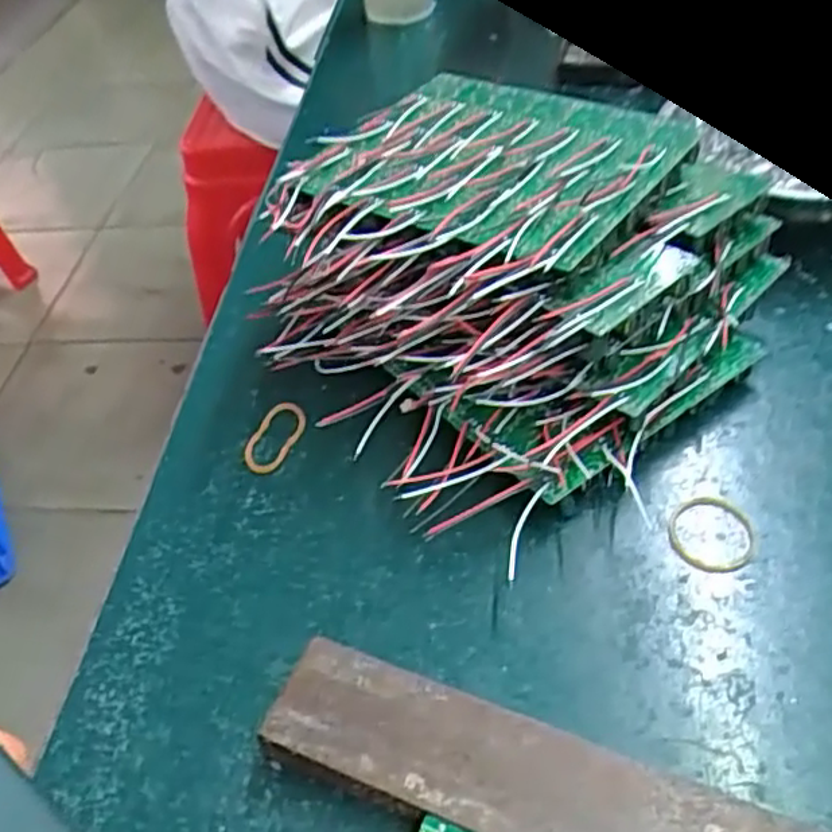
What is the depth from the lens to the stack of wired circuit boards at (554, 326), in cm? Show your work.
Edges: (318, 135), (688, 412)
Actual size parallel to the image plane ≈ 19.0 cm
Size in the image = √((688 − 318)² + (412 − 135)²) = 462 px
Focal length ≈ 830 px
Distance from the camera = focal length × actual size / size in the image = 830 × 19.0 / 462 = 34.1 cm
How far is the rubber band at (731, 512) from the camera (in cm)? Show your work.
Edges: (667, 534), (755, 534)
Actual size parallel to the image plane ≈ 3.0 cm
Size in the image = 755 − 667 = 88 px
Distance from the camera = focal length × actual size / size in the image = 830 × 3.0 / 88 = 28.3 cm
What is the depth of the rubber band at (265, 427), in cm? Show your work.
Edges: (298, 405), (250, 472)
Actual size parallel to the image plane ≈ 3.4 cm
Size in the image = √((298 − 250)² + (472 − 405)²) = 82 px
Distance from the camera = focal length × actual size / size in the image = 830 × 3.4 / 82 = 34.4 cm
